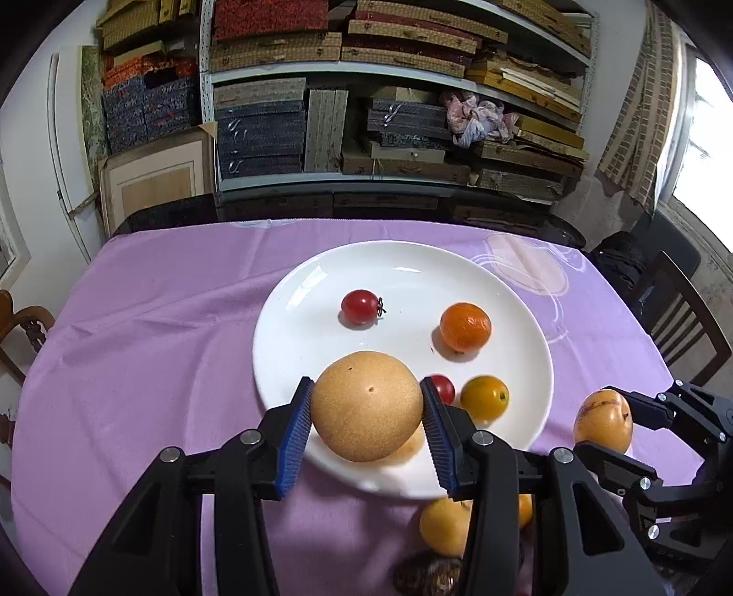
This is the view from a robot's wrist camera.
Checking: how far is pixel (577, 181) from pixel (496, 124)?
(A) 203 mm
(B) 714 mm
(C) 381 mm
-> (B) 714 mm
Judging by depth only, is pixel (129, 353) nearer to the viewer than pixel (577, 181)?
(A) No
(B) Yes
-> (B) Yes
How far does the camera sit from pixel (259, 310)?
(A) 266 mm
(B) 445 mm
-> (A) 266 mm
